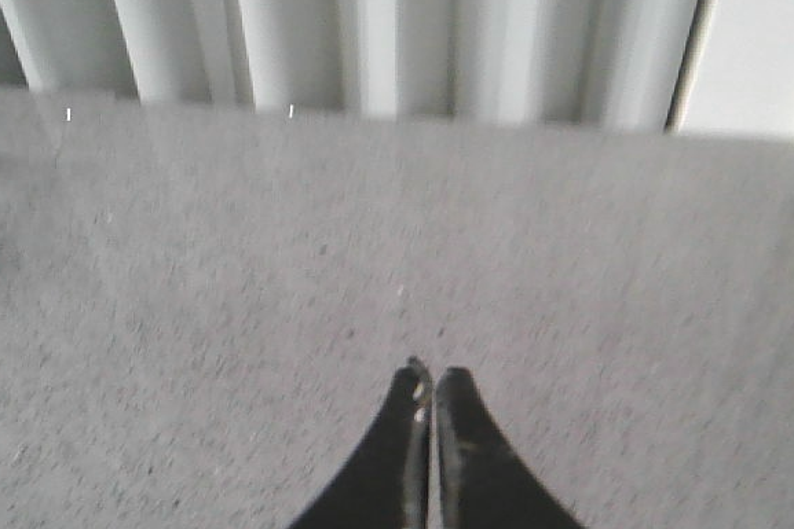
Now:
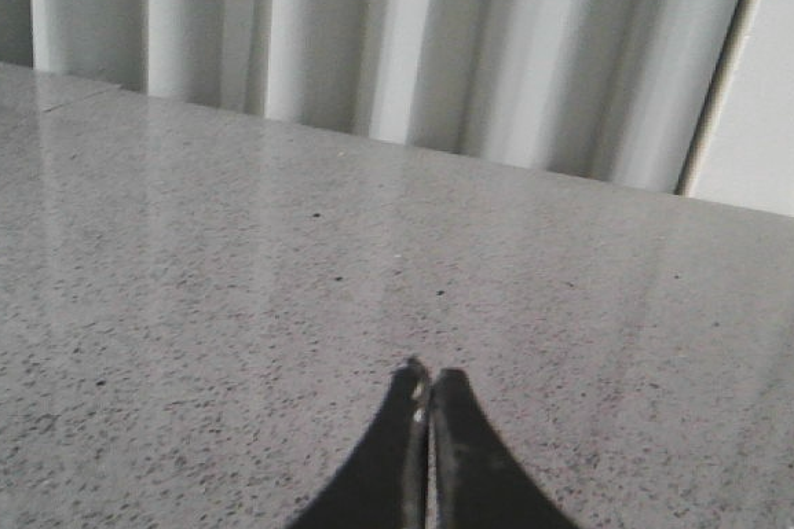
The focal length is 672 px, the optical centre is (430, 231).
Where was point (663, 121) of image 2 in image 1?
[648, 61]
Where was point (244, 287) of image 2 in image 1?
[272, 359]
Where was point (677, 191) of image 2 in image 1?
[667, 125]
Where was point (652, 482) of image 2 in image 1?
[625, 519]
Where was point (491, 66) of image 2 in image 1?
[470, 26]
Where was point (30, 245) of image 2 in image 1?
[85, 346]
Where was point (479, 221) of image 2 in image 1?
[473, 218]
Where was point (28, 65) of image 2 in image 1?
[22, 85]
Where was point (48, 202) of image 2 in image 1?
[87, 286]
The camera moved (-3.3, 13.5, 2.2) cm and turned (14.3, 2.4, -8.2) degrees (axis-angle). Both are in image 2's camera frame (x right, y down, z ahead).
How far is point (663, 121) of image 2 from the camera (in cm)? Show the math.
Same point in image 1: (648, 61)
Lens distortion: small
Corrected for the turn = (648, 61) rotated by (-14.3, -2.4, 8.2) degrees = (622, 262)
Shift in y = 262 - 121 = 141 px
Pixels from centre = 262 - 231 = 31 px
Depth = (focal length * move down - pixels from centre * move ahead) / shift = (672 * 13.5 - 31 * 2.2) / 141 = (9072 - 68.2) / 141 = 9003.8 / 141 = 63.9 cm
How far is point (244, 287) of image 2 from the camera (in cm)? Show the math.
Same point in image 1: (272, 359)
Lens distortion: small
Corrected for the turn = (272, 359) rotated by (-14.3, -2.4, 8.2) degrees = (197, 518)
Shift in y = 518 - 287 = 231 px
Pixels from centre = 518 - 231 = 287 px
Depth = (focal length * move down - pixels from centre * move ahead) / shift = (672 * 13.5 - 287 * 2.2) / 231 = (9072 - 631.4) / 231 = 8440.6 / 231 = 36.5 cm
